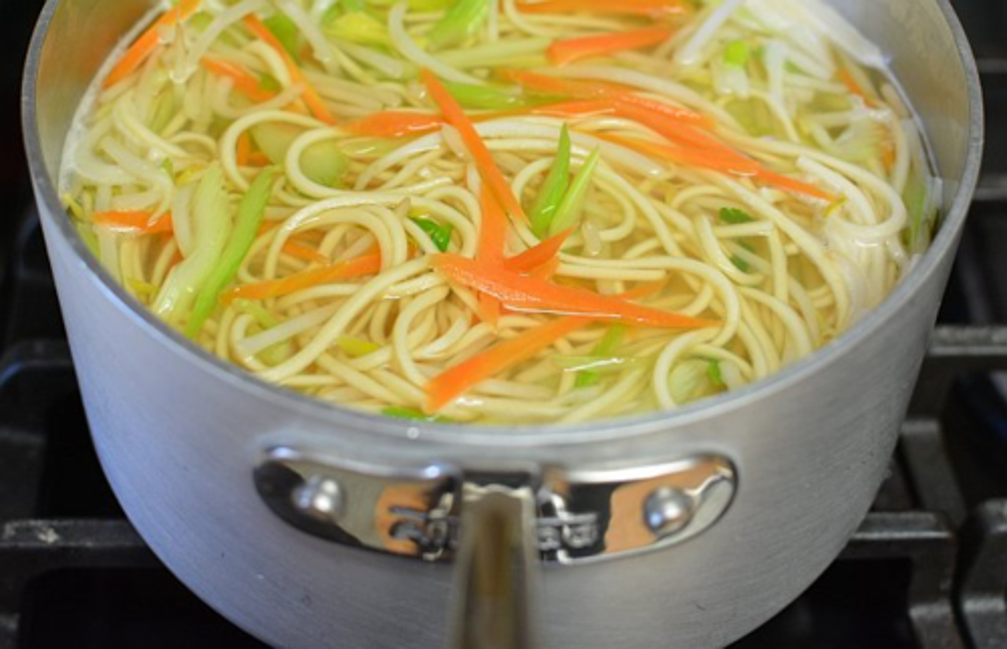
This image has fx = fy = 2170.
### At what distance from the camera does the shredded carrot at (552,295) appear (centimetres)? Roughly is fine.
The depth is 45 centimetres.

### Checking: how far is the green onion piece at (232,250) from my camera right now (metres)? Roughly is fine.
Close to 0.46 metres.

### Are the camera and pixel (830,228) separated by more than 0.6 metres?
No

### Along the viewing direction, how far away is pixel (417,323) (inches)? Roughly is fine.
That's 18 inches.

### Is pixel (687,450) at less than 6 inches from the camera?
No

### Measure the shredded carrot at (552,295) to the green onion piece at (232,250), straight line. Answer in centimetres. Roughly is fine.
~7 centimetres

